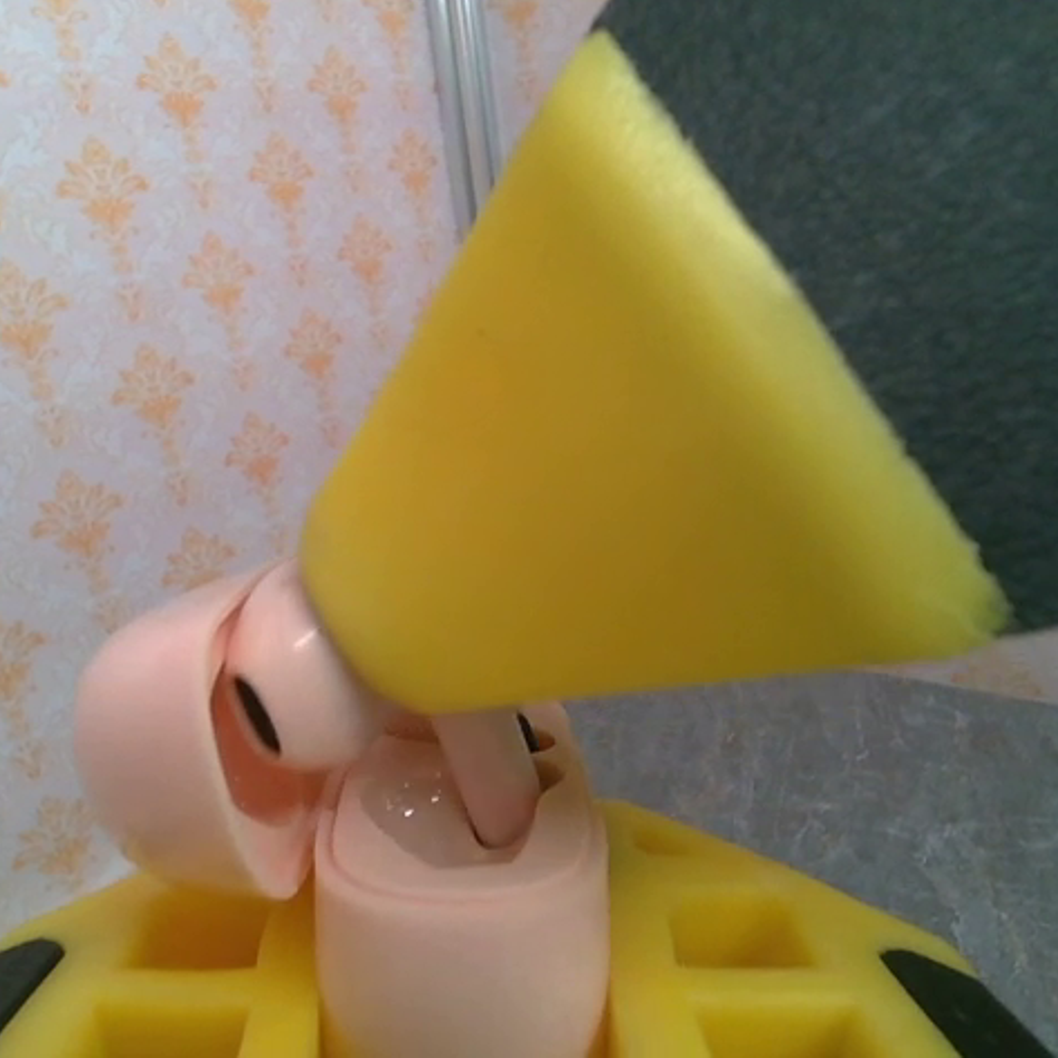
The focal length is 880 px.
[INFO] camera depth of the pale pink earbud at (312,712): 6.0 cm.
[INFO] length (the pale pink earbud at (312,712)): 1.3 cm.
